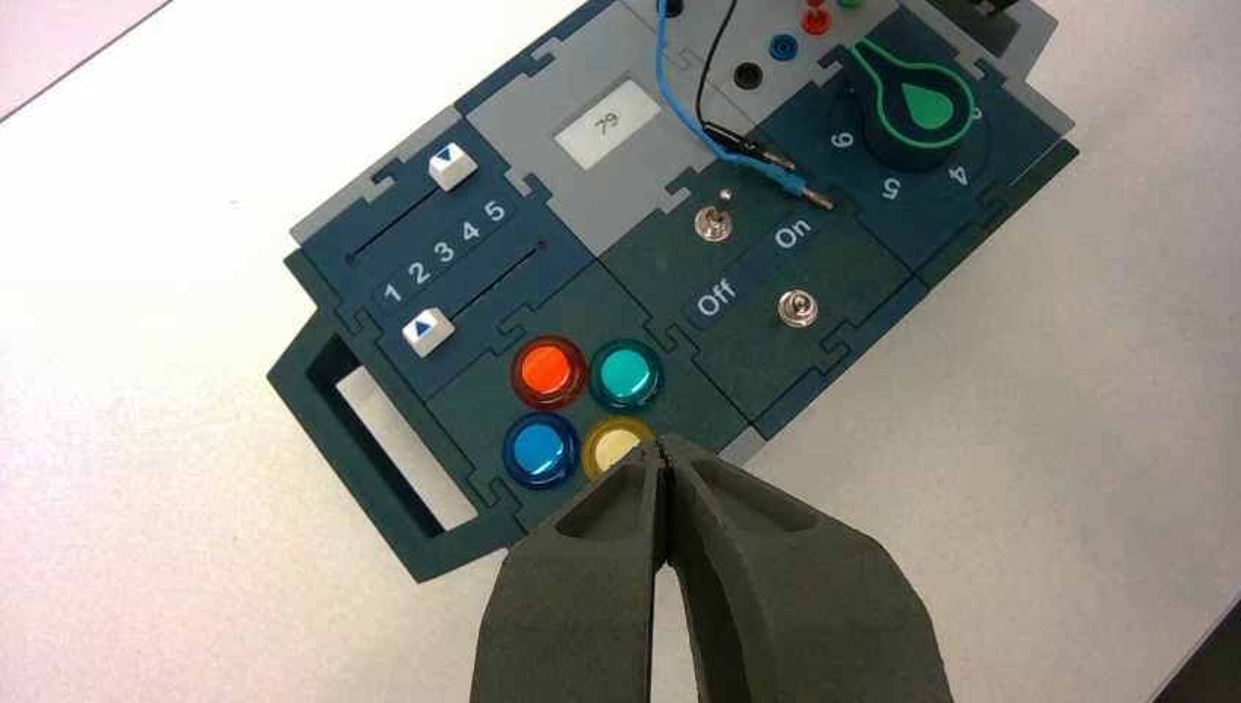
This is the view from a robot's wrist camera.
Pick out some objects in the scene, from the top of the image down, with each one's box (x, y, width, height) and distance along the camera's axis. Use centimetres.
- blue cable: [656, 0, 150, 198], 28.2 cm
- dark green control panel: [271, 0, 805, 580], 28.9 cm

